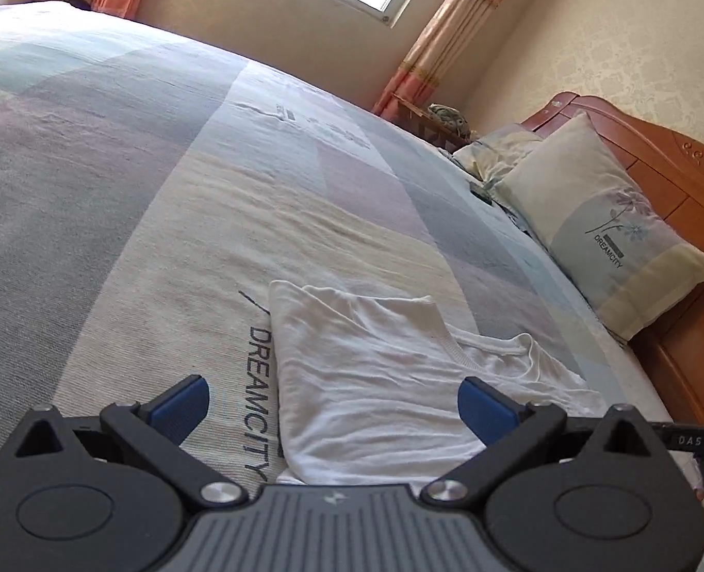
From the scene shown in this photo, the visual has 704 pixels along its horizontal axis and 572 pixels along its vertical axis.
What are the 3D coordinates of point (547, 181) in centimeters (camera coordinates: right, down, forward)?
(56.0, -29.5, 96.7)

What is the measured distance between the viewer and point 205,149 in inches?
15.23

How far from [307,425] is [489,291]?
374 millimetres

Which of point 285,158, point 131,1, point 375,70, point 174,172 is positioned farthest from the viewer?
point 375,70

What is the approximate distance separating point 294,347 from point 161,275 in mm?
97

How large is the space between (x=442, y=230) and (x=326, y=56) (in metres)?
1.92

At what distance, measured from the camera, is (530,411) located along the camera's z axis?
0.09 meters

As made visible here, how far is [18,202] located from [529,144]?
4.999 feet

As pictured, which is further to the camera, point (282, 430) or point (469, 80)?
point (469, 80)

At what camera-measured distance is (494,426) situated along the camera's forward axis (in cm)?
11.0

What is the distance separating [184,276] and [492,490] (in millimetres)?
224

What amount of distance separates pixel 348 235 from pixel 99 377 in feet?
0.98

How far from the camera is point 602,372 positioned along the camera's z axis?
54.3cm

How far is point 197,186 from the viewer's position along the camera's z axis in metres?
0.32

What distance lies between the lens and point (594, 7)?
133.1 cm

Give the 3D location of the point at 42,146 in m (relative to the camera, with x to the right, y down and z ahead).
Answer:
(-0.272, -0.126, 0.242)

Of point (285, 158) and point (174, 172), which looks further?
point (285, 158)

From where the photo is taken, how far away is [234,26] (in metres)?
1.76

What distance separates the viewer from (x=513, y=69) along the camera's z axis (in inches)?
74.64

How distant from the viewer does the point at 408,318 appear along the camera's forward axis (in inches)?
13.44

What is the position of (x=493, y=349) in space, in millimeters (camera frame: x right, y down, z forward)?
(149, 67, 383)

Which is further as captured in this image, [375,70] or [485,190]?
[375,70]

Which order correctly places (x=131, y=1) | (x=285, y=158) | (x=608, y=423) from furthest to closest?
(x=131, y=1) → (x=285, y=158) → (x=608, y=423)
